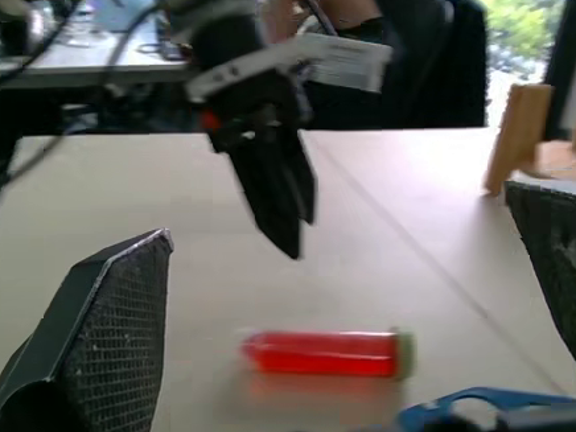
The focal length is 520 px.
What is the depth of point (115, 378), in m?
0.072
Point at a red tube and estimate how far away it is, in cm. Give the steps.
Position in the image: (381, 354)
Edge pixels: (245, 354), (410, 354)
Apparent size = 410 − 245 = 165 px
Actual size ≈ 10.3 cm
Depth = focal length × actual size / apparent size = 520 × 10.3 / 165 = 32.5 cm
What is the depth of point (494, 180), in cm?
60.6
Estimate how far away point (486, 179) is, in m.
0.612
